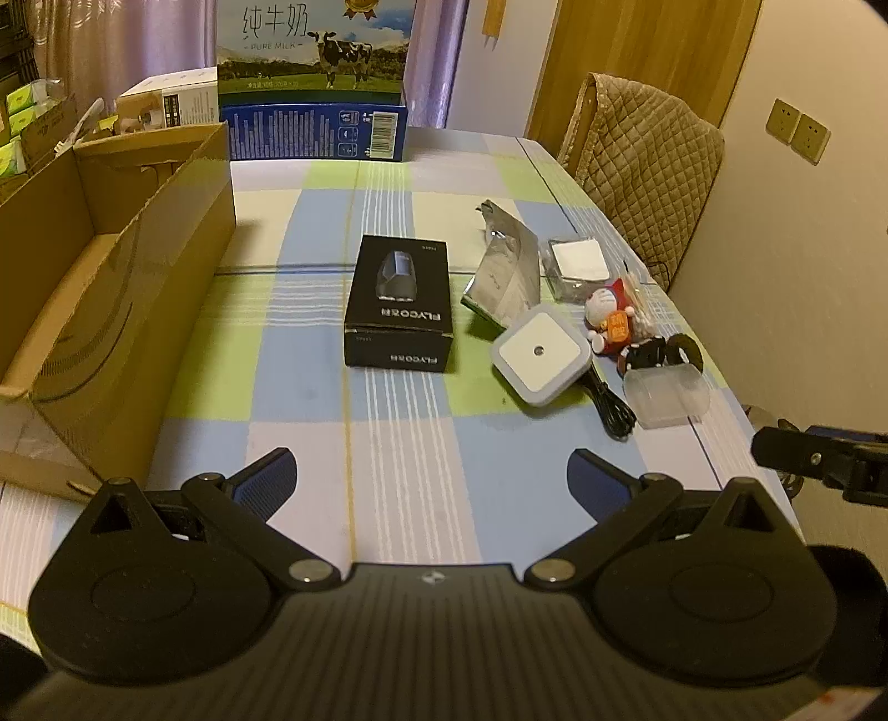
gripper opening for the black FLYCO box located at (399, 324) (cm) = 7.7
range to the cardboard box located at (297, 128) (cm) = 51.7
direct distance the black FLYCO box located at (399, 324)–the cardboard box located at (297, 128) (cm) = 41.4
